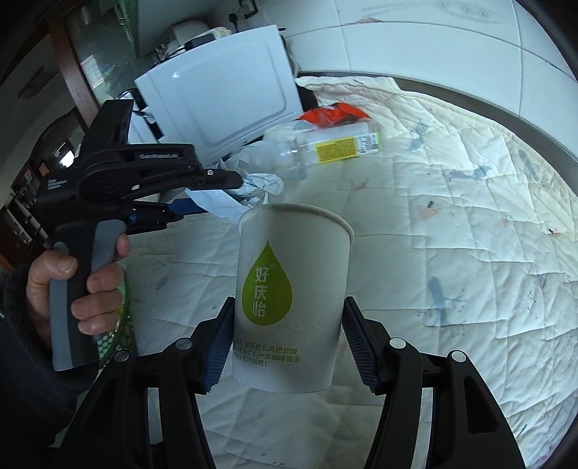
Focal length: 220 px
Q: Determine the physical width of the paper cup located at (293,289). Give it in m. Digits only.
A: 0.053
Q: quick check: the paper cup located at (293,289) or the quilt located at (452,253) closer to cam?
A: paper cup
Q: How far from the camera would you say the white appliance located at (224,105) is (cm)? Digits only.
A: 35.4
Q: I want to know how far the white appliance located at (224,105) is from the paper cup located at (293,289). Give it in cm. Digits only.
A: 40.9
